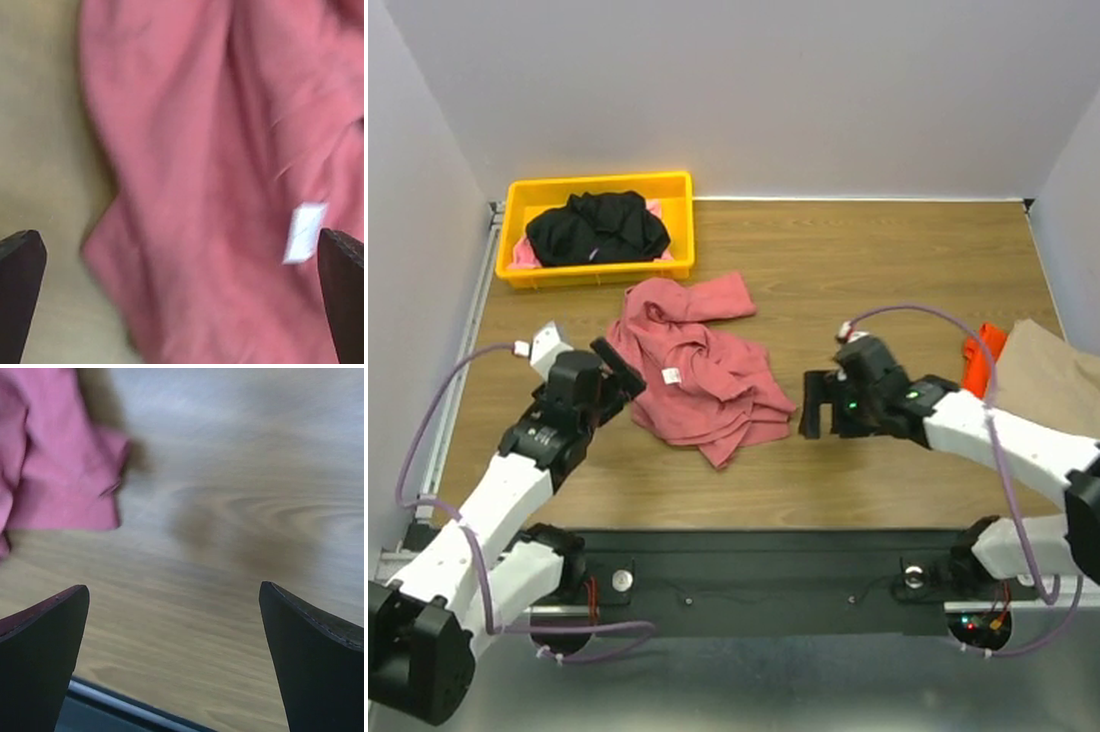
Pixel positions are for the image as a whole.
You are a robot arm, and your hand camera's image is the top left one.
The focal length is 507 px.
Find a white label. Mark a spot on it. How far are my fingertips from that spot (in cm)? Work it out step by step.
Where the fingertips would meet: at (179, 240), depth ≈ 14.9 cm
White label: at (305, 231), depth ≈ 22.5 cm
Ahead = object depth − fingertip depth = 22.5 − 14.9 = 7.6 cm
Right of the fingertips ≈ 5.3 cm
Down from the fingertips ≈ 0.4 cm
Straight-line distance = √(ahead² + right² + down²) = √(7.6² + 5.3² + 0.4²) = 9.3 cm
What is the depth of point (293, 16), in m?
0.238
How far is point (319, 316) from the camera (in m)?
0.267
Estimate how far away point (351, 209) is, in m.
0.253
